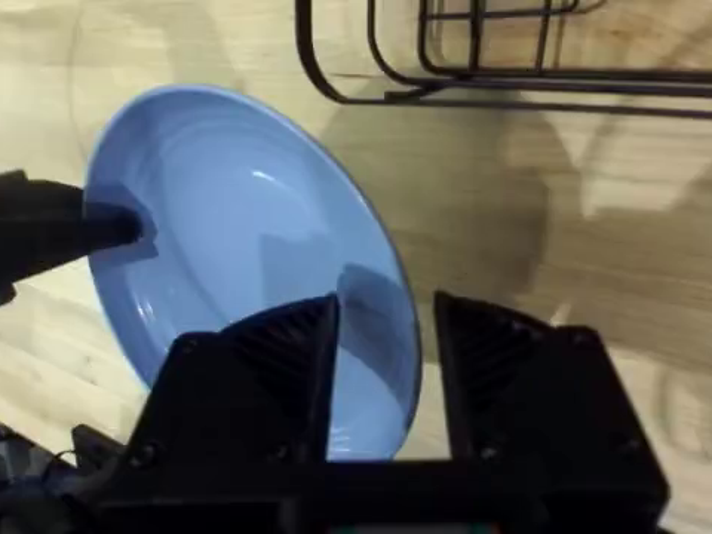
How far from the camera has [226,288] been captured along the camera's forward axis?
253mm

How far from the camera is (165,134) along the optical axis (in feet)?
0.72

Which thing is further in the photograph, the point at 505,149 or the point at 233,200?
the point at 505,149

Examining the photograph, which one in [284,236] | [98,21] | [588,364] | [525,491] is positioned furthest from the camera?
[98,21]

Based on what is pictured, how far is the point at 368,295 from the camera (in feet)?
0.64

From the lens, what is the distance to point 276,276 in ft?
0.76

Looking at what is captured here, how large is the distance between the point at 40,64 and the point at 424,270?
1.340ft

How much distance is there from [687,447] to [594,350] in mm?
190

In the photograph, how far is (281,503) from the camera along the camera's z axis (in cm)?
10.1

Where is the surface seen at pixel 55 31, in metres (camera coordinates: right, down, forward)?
(-0.259, -0.203, 0.476)

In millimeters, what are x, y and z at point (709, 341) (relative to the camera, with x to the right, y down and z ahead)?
(176, 37, 262)

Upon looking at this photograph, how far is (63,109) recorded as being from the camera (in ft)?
1.63

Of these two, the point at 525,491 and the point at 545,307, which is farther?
the point at 545,307

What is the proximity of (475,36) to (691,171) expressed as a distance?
0.13 m

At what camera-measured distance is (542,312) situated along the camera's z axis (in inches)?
11.96

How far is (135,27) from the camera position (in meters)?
0.42

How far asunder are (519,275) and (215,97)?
0.19m

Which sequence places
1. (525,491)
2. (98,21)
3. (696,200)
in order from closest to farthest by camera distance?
(525,491) < (696,200) < (98,21)

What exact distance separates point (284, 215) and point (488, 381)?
10.9 cm

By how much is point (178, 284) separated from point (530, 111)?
199 mm

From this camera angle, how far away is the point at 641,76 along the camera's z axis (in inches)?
9.79

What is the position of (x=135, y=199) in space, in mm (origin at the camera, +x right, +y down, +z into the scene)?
(-98, -30, 247)

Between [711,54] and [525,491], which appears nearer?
[525,491]
